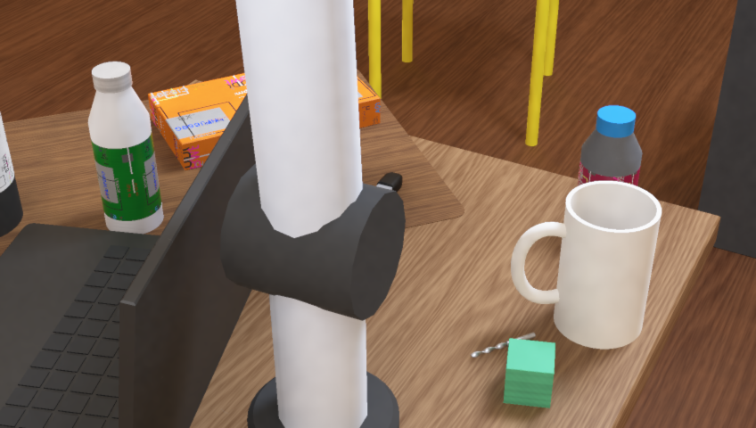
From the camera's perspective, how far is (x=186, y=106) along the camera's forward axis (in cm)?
103.9

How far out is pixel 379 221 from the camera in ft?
1.918

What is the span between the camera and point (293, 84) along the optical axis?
0.518 m

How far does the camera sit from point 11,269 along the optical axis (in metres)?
0.849

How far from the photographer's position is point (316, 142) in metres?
0.539

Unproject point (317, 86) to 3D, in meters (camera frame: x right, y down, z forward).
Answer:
(-0.029, -0.062, 0.521)

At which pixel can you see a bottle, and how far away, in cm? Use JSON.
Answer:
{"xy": [124, 152], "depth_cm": 86.4}

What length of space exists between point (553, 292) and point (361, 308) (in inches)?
9.71

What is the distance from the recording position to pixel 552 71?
2.839 metres

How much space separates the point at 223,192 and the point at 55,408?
199 mm

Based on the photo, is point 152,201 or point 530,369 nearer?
point 530,369

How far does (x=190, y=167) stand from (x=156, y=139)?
0.071 m

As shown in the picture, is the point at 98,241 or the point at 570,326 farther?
the point at 98,241

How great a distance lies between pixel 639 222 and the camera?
0.782 meters

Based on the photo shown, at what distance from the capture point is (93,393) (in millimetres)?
730

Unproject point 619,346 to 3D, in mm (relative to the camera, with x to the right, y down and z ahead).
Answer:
(177, 97, 785)

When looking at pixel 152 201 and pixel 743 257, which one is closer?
pixel 152 201

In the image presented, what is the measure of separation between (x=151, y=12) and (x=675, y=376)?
200.2 cm
